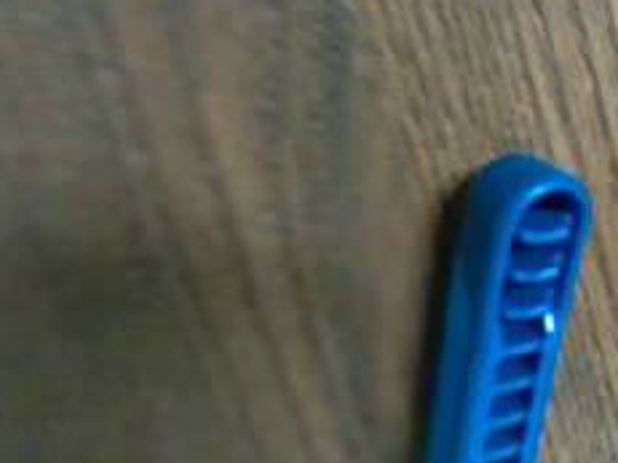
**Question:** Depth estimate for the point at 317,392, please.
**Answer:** Roughly 10.6 centimetres from the viewpoint.

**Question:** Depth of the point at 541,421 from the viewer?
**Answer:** The depth is 9.5 centimetres.

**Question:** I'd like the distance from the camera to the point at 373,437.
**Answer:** Estimated at 10.7 centimetres.

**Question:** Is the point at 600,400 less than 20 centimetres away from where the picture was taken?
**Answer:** yep

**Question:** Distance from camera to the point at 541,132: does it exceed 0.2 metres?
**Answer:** nope

